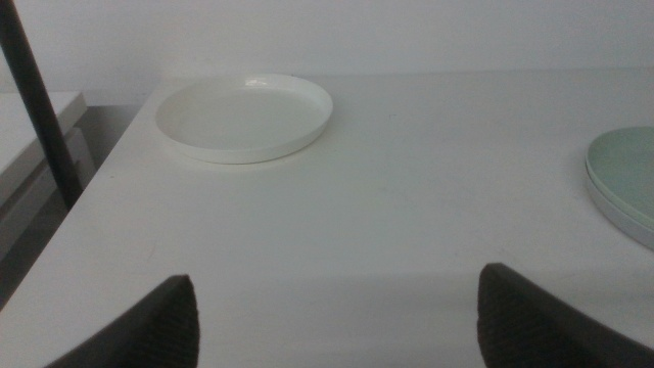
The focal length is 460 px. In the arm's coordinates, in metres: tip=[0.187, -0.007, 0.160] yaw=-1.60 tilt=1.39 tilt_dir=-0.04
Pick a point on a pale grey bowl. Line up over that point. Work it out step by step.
Pale grey bowl: pixel (613, 202)
Going straight down, the gripper lands: below the image
Offset right in the image ≈ 0.207 m
Offset up in the image ≈ 0.193 m
Image right, in the arm's axes = (cos(yaw), sin(yaw)) = (cos(-1.60), sin(-1.60)) = (-0.029, -1.000)
Image up, in the arm's axes = (-sin(yaw), cos(yaw)) = (1.000, -0.029)
Move = offset right × image right + offset up × image up = 0.207 × (-0.029, -1.000) + 0.193 × (1.000, -0.029) = (0.187, -0.213) m
Goal = tip + move = (0.187, -0.007) + (0.187, -0.213) = (0.374, -0.220) m
Distance to move = √(0.187² + (-0.213)²) = 0.283 m
Already lined up (within 0.02 m)? 0.283 ≥ 0.02, so no
